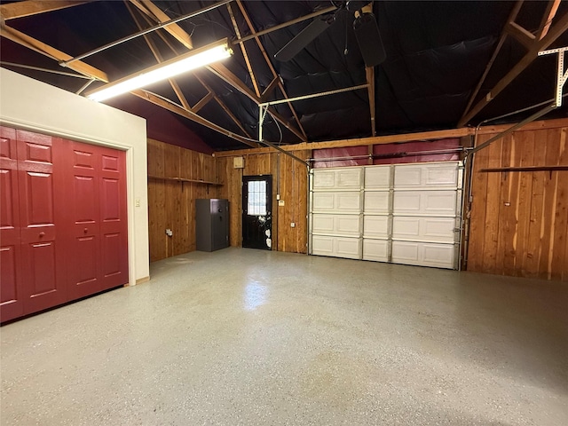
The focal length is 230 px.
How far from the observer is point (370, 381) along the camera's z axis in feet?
5.46

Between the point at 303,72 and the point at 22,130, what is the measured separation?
334 centimetres

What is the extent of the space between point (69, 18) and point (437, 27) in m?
4.27

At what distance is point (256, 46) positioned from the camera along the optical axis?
10.1ft

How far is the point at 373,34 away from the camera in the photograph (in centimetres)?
184

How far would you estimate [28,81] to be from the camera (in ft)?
7.79

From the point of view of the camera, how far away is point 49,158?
8.48 ft

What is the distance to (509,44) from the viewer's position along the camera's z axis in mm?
2555

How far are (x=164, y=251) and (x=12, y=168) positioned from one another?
122 inches

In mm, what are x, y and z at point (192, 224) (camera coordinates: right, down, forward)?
(-2320, 303, 5875)

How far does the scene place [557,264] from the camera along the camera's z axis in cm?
388

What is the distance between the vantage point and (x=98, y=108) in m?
2.96

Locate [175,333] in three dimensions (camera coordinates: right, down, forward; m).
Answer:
(-1.04, 1.15, 2.22)

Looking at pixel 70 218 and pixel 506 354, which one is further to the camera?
pixel 70 218

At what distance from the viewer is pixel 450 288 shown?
3.45 meters

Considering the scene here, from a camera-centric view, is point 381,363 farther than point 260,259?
No

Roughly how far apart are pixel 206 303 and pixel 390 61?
3850mm

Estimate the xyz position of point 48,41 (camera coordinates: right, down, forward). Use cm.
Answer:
(-288, -210, 285)

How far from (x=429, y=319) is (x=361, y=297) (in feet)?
2.64

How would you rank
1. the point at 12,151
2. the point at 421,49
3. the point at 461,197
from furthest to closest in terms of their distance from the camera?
the point at 461,197 > the point at 421,49 > the point at 12,151

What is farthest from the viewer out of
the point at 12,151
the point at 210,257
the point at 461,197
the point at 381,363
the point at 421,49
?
the point at 210,257

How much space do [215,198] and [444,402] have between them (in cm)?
597

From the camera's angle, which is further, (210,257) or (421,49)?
(210,257)
